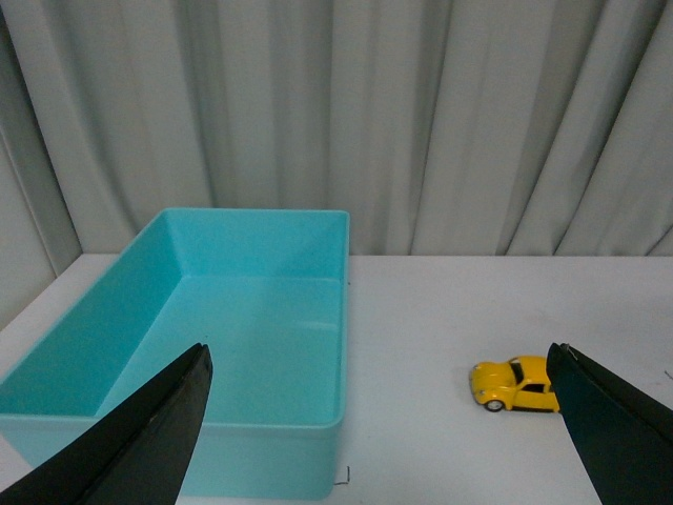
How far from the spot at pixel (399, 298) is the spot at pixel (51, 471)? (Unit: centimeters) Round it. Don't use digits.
Fifty-one centimetres.
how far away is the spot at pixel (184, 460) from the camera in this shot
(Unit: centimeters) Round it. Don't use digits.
Nine centimetres.
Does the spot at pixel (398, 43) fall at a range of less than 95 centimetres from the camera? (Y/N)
Y.
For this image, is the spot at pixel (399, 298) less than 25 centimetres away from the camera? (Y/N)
N.
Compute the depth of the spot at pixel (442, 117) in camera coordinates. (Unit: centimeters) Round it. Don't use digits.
Fifty-one centimetres.
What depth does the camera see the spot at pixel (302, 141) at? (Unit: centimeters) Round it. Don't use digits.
Fifty-five centimetres.
